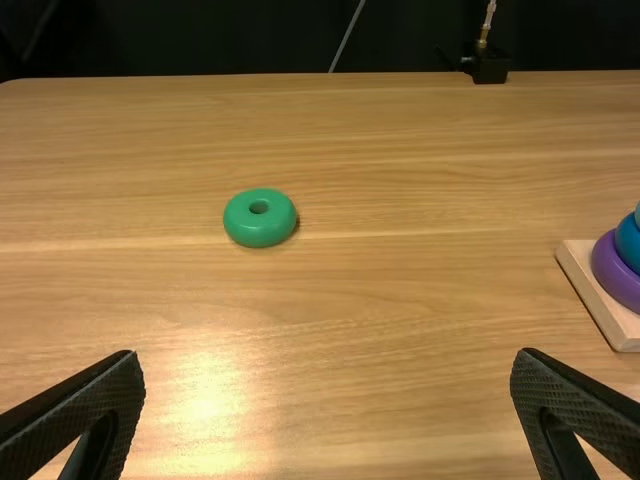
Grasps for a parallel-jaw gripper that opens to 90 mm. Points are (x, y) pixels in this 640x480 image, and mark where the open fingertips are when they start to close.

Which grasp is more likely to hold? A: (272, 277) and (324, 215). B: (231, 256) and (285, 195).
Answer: B

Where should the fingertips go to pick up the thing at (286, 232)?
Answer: [[211, 229], [309, 217]]

